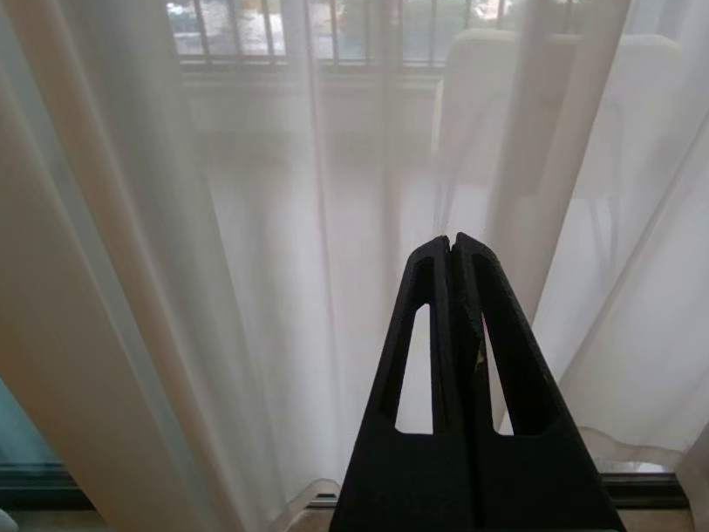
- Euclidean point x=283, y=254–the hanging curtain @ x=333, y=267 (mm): 62
